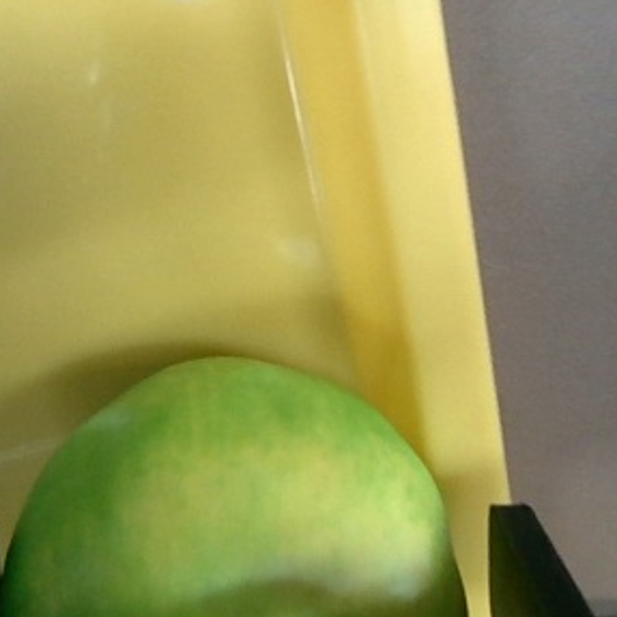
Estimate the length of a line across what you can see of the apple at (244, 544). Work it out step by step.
Actual size ≈ 6.8 cm
Opposite edges: (11, 544), (450, 544)
Apparent size = 450 − 11 = 439 px
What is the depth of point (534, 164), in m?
0.167
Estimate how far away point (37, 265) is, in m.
0.158
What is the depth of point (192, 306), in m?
0.162
